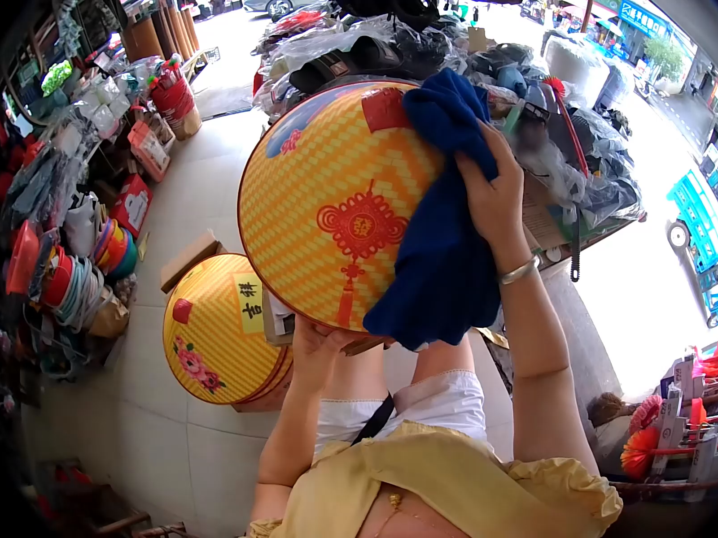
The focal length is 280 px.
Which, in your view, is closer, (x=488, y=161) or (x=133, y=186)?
(x=488, y=161)

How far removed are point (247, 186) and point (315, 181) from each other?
14.7cm

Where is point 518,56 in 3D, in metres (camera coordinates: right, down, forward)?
(0.527, -0.714, 0.597)

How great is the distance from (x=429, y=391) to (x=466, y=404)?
3.62 inches

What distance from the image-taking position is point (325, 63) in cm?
48.4

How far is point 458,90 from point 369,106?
0.277 feet

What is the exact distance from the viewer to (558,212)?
49.6 centimetres

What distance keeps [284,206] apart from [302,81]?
39.9 centimetres

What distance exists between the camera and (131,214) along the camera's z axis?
137.9 cm

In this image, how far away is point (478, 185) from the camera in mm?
232

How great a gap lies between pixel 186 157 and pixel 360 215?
85.61 inches

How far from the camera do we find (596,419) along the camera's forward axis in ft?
3.469

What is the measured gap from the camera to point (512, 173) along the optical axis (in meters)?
0.219

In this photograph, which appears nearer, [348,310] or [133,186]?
[348,310]

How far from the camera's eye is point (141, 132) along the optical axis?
1399 mm

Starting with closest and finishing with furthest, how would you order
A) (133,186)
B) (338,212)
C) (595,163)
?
(338,212)
(595,163)
(133,186)

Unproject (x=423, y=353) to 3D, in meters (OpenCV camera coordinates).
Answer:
(0.172, 0.231, 0.711)

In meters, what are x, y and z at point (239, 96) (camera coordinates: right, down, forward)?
(-1.186, -1.666, 2.114)

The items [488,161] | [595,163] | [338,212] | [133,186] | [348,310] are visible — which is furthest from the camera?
[133,186]

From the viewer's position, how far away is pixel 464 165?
23.6cm

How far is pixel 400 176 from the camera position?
0.243 m

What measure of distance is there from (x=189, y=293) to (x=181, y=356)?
163 millimetres
